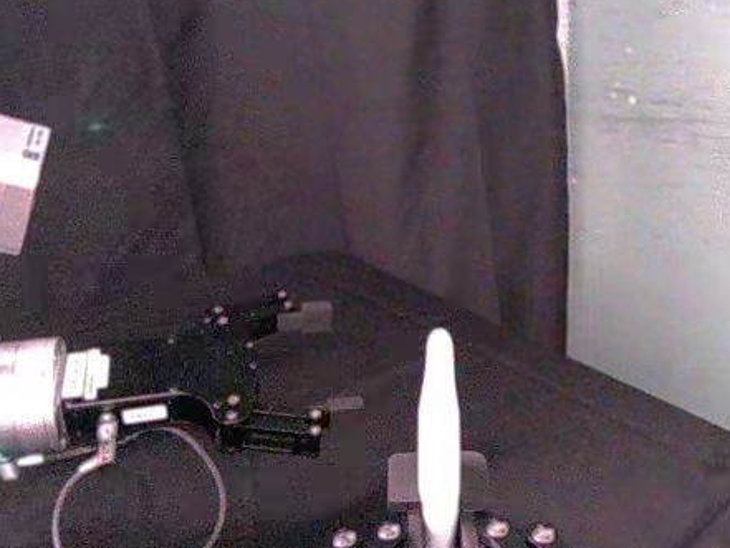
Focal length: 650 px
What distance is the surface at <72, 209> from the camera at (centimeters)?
about 75.5 centimeters
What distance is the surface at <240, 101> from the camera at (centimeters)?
about 79.8 centimeters
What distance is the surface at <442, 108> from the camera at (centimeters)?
about 86.1 centimeters
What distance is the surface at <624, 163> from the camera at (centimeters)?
about 82.3 centimeters
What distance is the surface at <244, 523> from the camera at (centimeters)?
about 43.1 centimeters
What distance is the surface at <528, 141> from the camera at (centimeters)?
about 86.3 centimeters
